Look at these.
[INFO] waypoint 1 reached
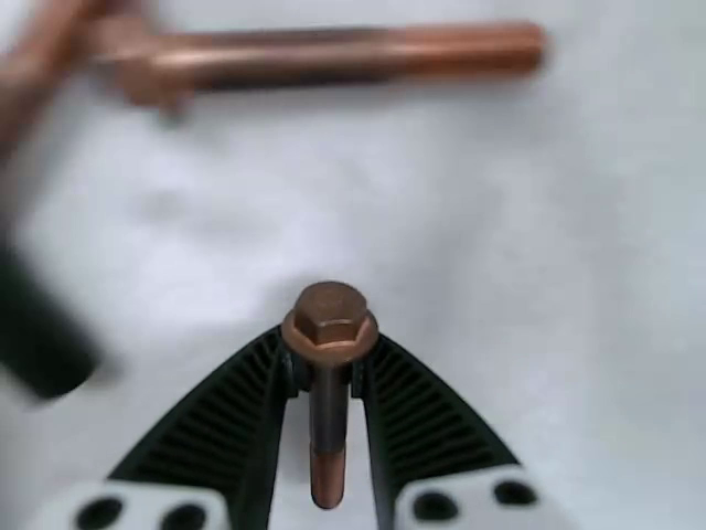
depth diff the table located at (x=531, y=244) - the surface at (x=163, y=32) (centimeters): 2.9
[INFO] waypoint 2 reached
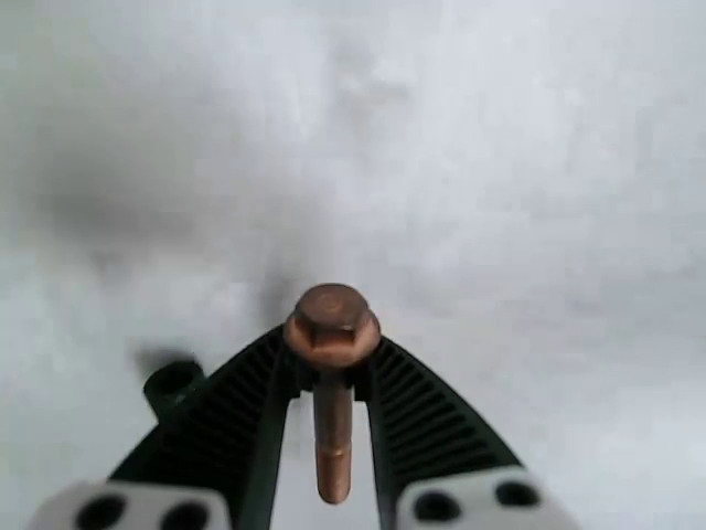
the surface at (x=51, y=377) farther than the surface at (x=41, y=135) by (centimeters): 4.0
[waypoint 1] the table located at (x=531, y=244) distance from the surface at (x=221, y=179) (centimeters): 7.8
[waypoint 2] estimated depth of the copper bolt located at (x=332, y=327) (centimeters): 11.4
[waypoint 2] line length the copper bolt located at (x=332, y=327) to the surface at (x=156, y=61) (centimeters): 7.4
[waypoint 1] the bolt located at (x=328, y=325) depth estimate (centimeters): 11.0
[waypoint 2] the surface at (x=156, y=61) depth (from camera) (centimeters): 11.6
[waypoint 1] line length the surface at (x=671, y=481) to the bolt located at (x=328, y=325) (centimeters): 14.7
